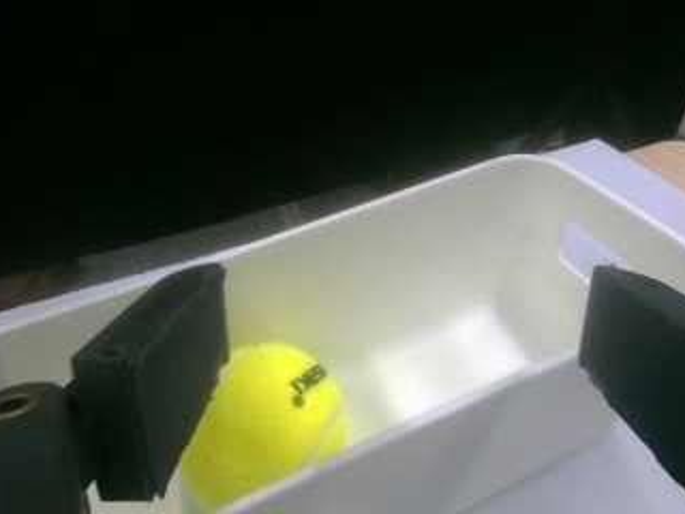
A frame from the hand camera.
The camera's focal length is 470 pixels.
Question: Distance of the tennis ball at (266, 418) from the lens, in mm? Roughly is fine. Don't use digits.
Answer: One hundred sixty-four millimetres.

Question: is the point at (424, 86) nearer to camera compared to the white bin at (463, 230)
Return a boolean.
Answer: False

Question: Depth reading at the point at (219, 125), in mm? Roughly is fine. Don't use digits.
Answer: One thousand sixty-five millimetres.

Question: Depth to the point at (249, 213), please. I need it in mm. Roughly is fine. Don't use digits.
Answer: One thousand two hundred sixty-four millimetres.

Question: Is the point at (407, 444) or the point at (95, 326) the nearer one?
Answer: The point at (407, 444).

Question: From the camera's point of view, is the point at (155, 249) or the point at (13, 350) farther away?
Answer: The point at (155, 249).

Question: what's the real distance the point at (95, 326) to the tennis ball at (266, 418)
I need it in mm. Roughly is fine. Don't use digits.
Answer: Seventy-one millimetres.

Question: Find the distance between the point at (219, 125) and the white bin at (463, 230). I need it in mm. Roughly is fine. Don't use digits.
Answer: Nine hundred fifty-seven millimetres.

